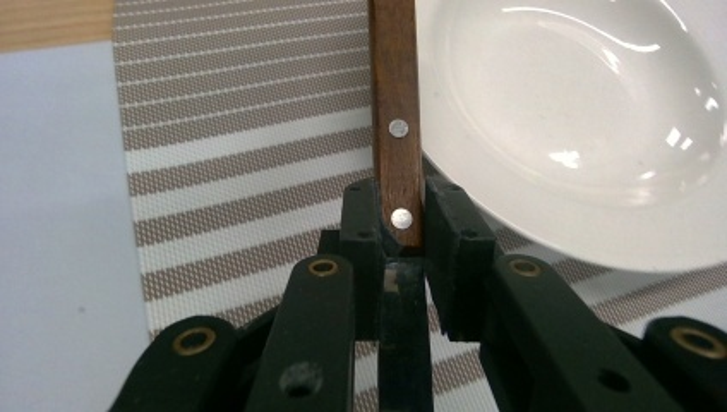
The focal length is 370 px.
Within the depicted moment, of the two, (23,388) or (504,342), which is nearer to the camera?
(504,342)

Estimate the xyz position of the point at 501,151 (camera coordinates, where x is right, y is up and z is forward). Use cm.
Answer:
(6.8, 2.7, 18.2)

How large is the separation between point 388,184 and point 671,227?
0.435ft

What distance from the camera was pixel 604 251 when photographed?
0.14 meters

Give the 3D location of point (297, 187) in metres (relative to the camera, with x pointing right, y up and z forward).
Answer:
(-0.030, 0.008, 0.170)

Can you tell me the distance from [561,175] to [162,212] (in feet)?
0.61

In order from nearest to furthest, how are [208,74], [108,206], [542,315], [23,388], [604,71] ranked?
[542,315]
[23,388]
[108,206]
[208,74]
[604,71]

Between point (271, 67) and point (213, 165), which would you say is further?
point (271, 67)

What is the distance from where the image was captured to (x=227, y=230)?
159 mm

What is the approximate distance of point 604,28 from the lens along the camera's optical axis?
0.21 meters

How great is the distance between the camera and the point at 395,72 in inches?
4.15

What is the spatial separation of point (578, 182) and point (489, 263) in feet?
0.43

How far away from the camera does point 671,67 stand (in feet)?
0.67

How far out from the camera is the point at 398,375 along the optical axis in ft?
0.29

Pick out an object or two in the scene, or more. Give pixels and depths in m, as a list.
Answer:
- wooden handle (395, 103): 0.104 m

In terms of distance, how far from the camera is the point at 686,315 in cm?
17.3

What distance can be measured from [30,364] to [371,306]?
0.14 m

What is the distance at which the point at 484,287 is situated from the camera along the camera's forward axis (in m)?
0.08
